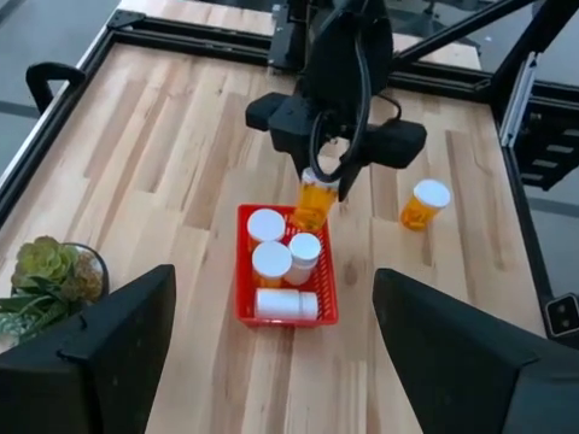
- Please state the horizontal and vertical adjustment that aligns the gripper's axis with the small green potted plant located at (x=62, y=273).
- left by 20.4 cm, down by 13.7 cm
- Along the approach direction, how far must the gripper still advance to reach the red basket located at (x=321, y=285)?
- 32.2 cm
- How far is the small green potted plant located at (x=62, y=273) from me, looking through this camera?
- 41.1 cm
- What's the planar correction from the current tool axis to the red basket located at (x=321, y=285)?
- right by 8.1 cm, down by 17.9 cm
